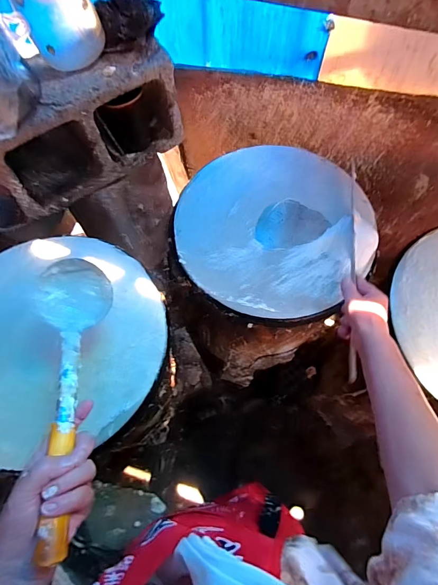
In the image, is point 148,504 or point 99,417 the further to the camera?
point 148,504

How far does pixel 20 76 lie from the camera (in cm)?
51.4

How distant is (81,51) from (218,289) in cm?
47.4

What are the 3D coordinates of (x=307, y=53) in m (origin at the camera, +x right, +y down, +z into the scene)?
(0.188, -0.508, 0.745)

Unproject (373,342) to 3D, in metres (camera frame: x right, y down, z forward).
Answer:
(0.203, 0.066, 0.459)

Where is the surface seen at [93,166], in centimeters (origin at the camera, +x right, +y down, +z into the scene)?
(-27.4, -27.5, 76.1)

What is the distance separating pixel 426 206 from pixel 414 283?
47.9cm

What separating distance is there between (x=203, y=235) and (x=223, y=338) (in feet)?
0.998

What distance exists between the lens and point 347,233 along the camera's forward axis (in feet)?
2.132

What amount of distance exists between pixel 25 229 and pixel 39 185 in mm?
169

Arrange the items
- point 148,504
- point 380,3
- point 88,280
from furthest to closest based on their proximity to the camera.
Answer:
point 148,504 > point 380,3 > point 88,280

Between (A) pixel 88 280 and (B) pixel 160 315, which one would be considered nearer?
(A) pixel 88 280

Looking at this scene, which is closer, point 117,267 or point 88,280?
point 88,280

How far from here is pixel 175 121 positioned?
2.476 feet

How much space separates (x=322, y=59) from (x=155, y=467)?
1.335 m

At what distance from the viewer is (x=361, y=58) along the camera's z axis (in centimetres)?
70.8

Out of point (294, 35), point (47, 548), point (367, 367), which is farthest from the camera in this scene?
point (294, 35)

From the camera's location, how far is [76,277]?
50.2 cm

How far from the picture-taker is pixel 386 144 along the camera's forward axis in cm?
83.8

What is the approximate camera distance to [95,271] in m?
0.499

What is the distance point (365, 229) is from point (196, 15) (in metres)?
0.583

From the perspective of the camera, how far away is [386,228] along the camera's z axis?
110.8 cm

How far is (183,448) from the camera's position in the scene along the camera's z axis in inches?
52.88
